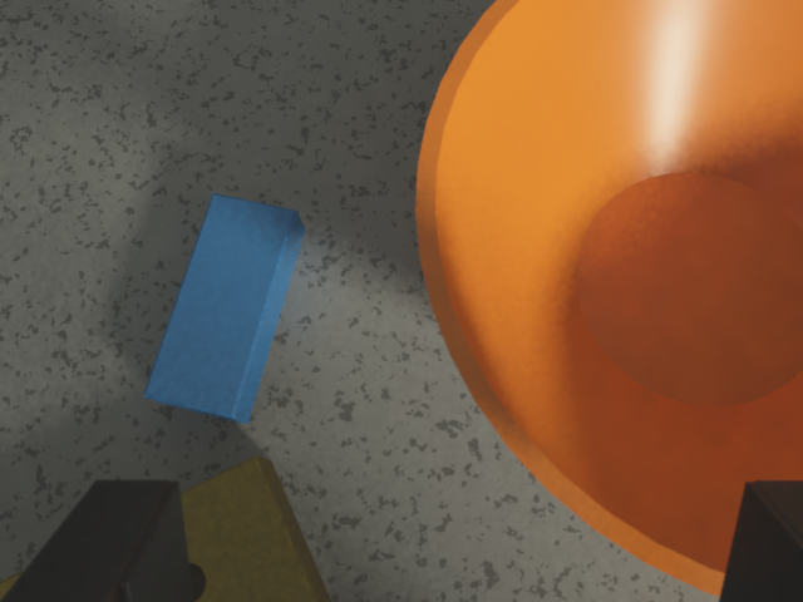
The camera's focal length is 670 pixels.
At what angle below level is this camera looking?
approximately 73°

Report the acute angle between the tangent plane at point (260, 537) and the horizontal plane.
approximately 0°

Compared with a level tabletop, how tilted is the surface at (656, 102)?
approximately 50°

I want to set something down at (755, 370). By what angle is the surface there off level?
approximately 0°

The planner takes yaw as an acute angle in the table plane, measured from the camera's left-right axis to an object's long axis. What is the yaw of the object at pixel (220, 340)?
approximately 77°

